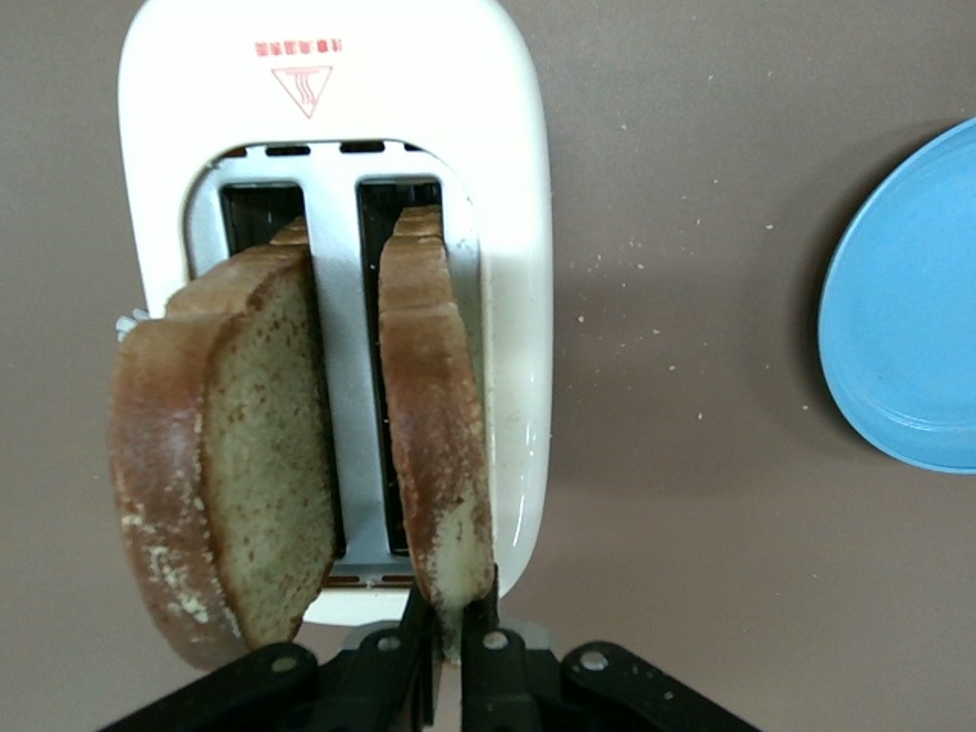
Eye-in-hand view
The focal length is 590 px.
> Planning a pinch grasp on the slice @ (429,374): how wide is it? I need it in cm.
Around 1.8 cm
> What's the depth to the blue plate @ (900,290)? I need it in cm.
Around 32.7 cm
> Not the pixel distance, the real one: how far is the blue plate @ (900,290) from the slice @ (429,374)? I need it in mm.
Around 322 mm
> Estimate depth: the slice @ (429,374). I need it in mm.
Around 117 mm
